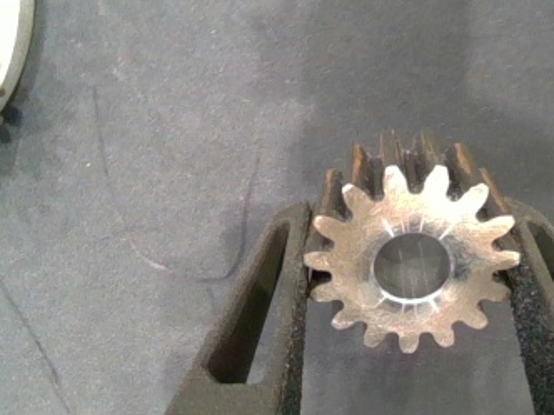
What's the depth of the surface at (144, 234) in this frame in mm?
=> around 183 millimetres
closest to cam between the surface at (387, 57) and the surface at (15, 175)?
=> the surface at (387, 57)
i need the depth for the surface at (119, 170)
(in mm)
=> around 178 millimetres
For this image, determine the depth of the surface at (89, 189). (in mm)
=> around 182 millimetres
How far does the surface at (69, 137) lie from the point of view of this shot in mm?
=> around 177 millimetres
